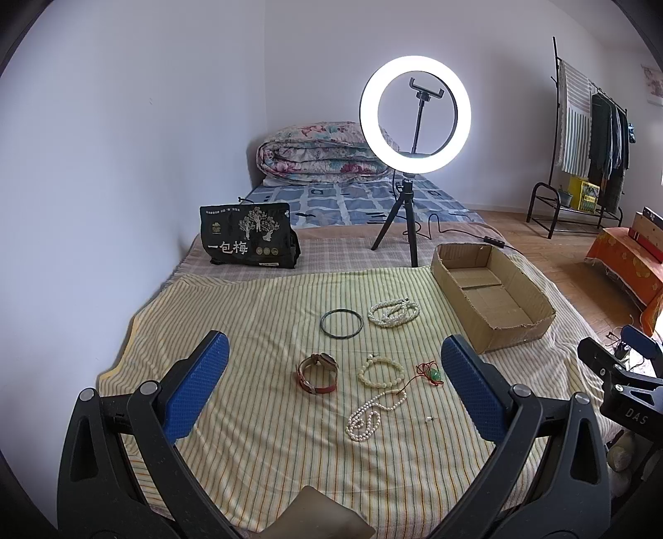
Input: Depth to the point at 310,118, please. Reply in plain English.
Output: It's roughly 1.54 m from the lens.
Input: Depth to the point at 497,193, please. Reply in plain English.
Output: It's roughly 1.82 m from the lens.
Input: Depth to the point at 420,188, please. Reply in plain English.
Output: It's roughly 1.27 m from the lens.
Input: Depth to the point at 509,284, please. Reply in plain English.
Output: It's roughly 0.45 m from the lens.
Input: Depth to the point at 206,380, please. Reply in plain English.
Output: It's roughly 0.08 m from the lens.
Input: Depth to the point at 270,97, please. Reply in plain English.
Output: It's roughly 1.44 m from the lens.
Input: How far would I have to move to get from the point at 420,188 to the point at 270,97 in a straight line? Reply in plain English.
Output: About 1.16 m apart.
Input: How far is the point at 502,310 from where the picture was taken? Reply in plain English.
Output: About 0.41 m.
